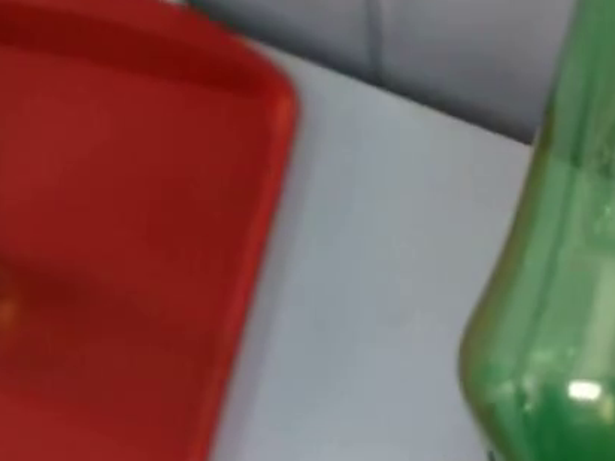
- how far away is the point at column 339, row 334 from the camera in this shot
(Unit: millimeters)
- about 438 millimeters
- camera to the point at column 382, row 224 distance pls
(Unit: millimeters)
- about 457 millimeters
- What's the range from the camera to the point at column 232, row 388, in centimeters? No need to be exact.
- about 43 centimeters
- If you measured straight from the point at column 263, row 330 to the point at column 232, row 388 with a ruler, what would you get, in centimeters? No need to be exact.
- about 3 centimeters
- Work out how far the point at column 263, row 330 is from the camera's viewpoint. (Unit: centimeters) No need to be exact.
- about 44 centimeters
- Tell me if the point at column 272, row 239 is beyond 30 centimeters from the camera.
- yes
